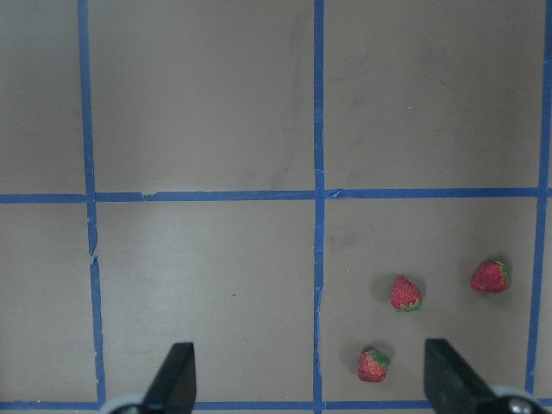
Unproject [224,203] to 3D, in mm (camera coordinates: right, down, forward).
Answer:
(-56, -6, 424)

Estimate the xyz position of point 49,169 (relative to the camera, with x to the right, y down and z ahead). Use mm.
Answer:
(-240, -41, 422)

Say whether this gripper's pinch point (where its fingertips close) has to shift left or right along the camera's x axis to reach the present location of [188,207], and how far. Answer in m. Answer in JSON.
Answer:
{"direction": "left", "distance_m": 0.106}

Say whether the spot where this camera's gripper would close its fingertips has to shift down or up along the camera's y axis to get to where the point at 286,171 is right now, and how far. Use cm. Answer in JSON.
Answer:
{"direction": "up", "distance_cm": 9.7}

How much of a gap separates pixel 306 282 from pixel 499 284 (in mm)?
195

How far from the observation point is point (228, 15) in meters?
0.40

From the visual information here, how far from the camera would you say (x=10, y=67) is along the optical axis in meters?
0.41

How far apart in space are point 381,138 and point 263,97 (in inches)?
5.08

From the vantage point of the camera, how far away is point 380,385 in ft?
1.47

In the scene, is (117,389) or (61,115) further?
(117,389)

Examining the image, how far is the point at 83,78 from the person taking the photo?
0.41 meters

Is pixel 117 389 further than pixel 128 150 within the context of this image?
Yes

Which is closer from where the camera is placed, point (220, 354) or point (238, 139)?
point (238, 139)

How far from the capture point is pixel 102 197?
425mm

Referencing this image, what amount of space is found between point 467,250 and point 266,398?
0.27m

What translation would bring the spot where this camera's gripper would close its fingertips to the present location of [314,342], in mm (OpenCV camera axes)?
(29, 91, 281)

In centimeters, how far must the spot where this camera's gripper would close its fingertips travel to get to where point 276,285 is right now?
27.5

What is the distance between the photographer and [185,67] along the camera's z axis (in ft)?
1.34

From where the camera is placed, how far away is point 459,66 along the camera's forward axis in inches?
15.98

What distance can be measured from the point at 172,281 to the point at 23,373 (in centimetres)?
20.2

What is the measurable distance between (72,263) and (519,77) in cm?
50.7

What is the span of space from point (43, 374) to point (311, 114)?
41.3cm

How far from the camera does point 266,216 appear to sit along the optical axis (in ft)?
1.40

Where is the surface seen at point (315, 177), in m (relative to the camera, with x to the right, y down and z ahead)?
(0.040, -0.033, 0.420)

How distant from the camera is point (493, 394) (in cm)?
11.3
